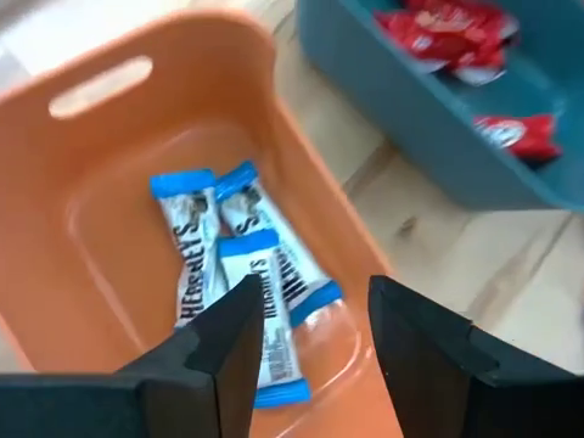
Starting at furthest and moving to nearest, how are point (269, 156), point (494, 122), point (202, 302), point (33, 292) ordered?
1. point (494, 122)
2. point (269, 156)
3. point (202, 302)
4. point (33, 292)

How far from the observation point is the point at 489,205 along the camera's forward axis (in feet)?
0.73

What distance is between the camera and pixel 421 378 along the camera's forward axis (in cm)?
7.5

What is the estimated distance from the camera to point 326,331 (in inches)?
8.82

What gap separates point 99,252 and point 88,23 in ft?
0.46

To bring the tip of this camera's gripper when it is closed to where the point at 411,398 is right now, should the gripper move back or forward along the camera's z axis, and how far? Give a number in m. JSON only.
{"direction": "back", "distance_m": 0.030}

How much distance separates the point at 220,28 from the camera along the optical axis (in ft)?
0.55

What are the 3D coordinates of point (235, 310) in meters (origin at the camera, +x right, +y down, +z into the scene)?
(-0.012, 0.019, 0.081)

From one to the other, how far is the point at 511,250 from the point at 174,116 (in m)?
0.23

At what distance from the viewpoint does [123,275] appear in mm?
209

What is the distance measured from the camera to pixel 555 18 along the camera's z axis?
253mm

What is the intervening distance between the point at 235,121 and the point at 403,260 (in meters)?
0.13

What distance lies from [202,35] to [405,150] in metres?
0.14

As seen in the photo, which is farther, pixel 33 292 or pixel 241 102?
pixel 241 102

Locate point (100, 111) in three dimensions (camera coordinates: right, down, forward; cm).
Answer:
(-8.8, -4.9, 17.8)

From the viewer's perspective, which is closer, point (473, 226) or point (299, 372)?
point (299, 372)

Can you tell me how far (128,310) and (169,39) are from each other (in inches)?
5.37

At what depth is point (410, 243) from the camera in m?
0.25

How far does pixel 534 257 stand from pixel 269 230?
7.05 inches

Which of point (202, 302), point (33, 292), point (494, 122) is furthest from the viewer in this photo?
point (494, 122)

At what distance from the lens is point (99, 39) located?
233mm

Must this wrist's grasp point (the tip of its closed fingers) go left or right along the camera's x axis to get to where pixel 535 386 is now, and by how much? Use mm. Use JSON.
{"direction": "right", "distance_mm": 22}

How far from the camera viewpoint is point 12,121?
0.15 m

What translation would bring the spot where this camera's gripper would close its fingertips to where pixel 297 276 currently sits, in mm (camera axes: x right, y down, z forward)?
(-4, 11, 106)

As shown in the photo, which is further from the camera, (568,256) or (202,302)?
(568,256)

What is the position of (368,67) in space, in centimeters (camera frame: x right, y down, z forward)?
(3.8, -7.6, 20.0)

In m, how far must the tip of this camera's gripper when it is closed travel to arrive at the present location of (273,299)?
0.10
